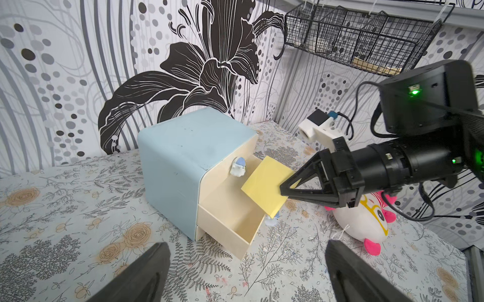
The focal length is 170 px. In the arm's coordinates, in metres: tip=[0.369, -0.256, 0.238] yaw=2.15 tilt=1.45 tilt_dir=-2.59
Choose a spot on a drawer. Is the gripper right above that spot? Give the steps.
Drawer: pixel (231, 216)
Going straight down, the gripper lands: below the image
Offset right in the image: about 0.016 m
Offset up in the image: about 0.146 m
Image right, in the arm's axes = (cos(yaw), sin(yaw)) = (cos(2.15), sin(2.15)) = (-0.547, 0.837)
Image up, in the arm's axes = (-sin(yaw), cos(yaw)) = (-0.837, -0.547)
Move = offset right * image right + offset up * image up = 0.016 * (-0.547, 0.837) + 0.146 * (-0.837, -0.547) = (-0.131, -0.066) m
New position = tip + move = (0.369, -0.256) + (-0.131, -0.066) = (0.238, -0.322) m
Distance to move = sqrt((-0.131)^2 + (-0.066)^2) = 0.147 m
Lined up (within 0.02 m)? 0.147 >= 0.02, so no
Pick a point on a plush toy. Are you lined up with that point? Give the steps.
Plush toy: pixel (363, 220)
Going straight down, the gripper lands: below the image
Offset right in the image: about 0.301 m
Offset up in the image: about 0.174 m
Image right, in the arm's axes = (cos(yaw), sin(yaw)) = (cos(2.15), sin(2.15)) = (-0.547, 0.837)
Image up, in the arm's axes = (-sin(yaw), cos(yaw)) = (-0.837, -0.547)
Move = offset right * image right + offset up * image up = 0.301 * (-0.547, 0.837) + 0.174 * (-0.837, -0.547) = (-0.310, 0.157) m
New position = tip + move = (0.369, -0.256) + (-0.310, 0.157) = (0.059, -0.099) m
Distance to move = sqrt((-0.310)^2 + 0.157^2) = 0.347 m
Lined up (within 0.02 m)? 0.347 >= 0.02, so no
